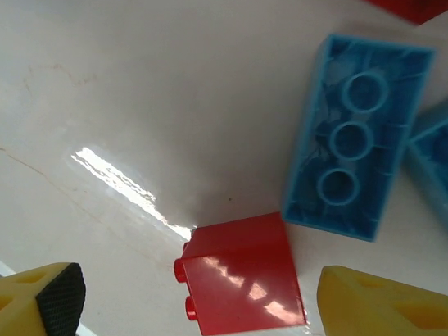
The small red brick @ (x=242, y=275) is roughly 3.8 cm across.
